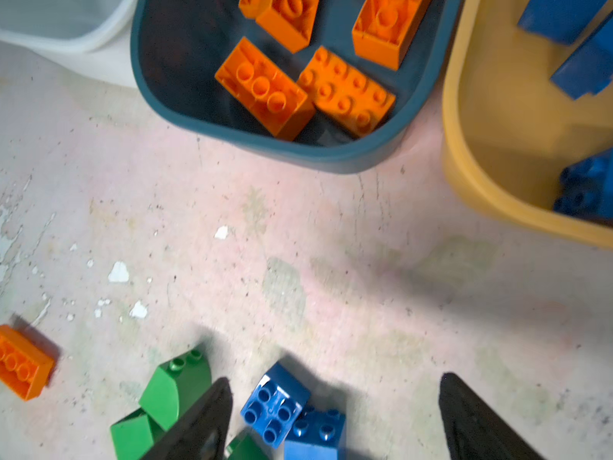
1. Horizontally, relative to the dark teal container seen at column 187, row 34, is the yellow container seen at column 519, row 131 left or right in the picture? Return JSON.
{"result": "right"}
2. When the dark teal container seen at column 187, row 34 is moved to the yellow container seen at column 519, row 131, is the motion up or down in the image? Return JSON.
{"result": "down"}
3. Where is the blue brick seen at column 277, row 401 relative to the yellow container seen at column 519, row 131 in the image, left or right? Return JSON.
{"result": "left"}
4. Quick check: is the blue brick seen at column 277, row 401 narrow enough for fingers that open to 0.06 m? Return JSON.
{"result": true}
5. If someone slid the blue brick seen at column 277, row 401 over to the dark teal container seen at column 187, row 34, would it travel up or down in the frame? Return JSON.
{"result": "up"}
